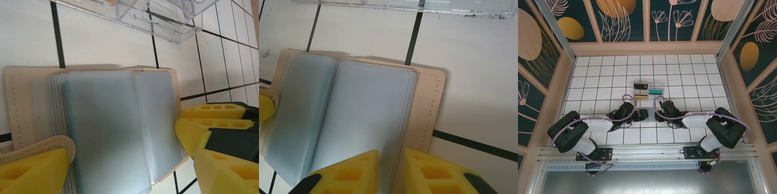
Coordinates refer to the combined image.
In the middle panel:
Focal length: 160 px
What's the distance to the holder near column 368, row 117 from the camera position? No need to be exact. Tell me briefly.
Estimated at 10 cm.
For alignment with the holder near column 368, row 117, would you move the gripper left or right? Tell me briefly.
Left!
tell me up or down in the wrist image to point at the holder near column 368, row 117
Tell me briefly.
That's a move up.
